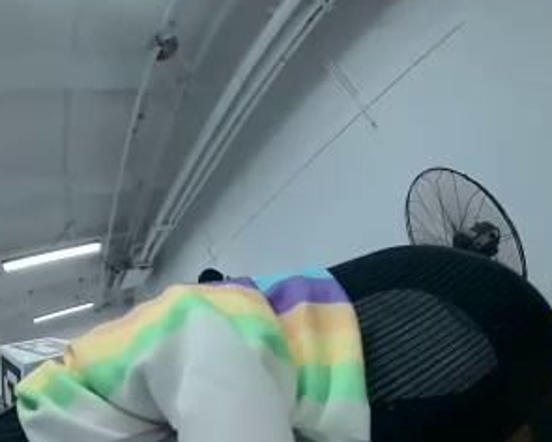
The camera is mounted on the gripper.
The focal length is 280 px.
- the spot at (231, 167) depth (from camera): 3.11 meters
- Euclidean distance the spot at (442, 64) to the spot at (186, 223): 3.50 meters
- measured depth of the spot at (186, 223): 4.01 meters
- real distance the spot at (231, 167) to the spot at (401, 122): 1.84 meters
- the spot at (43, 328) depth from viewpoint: 4.23 meters
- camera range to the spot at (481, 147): 1.48 meters
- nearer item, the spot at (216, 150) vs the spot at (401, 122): the spot at (401, 122)
